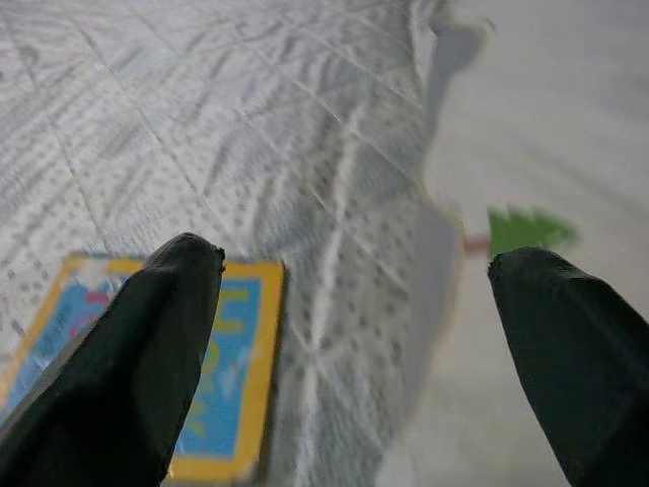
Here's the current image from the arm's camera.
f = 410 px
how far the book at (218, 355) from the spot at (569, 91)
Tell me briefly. Looks like 29.4 centimetres.
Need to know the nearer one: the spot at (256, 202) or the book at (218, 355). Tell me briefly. The book at (218, 355).
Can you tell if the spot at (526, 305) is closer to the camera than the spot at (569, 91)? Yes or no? yes
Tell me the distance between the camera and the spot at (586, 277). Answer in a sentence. It's 7.7 centimetres away.
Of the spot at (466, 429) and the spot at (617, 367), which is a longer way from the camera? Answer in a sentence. The spot at (466, 429) sits farther back.
